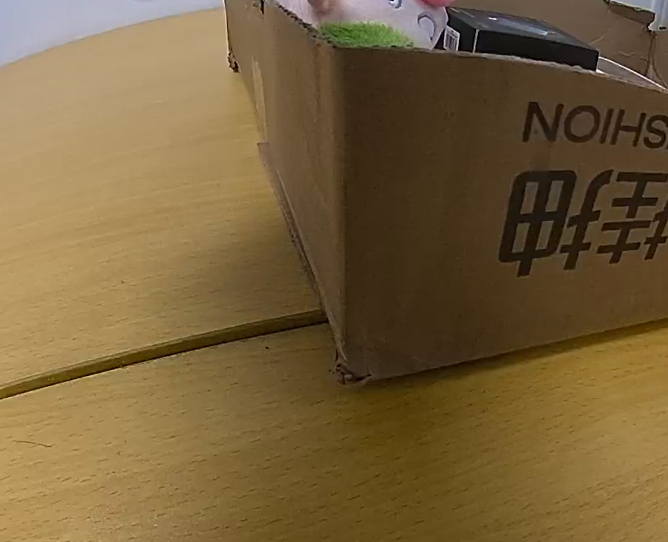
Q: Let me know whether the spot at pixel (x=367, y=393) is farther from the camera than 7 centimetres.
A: yes
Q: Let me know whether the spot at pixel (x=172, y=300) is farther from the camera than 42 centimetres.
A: no
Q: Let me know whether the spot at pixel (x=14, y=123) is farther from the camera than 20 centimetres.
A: yes
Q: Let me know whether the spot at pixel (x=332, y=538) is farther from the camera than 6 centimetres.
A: yes
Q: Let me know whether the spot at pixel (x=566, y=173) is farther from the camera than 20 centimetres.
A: no
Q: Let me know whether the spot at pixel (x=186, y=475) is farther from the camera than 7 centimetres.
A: yes
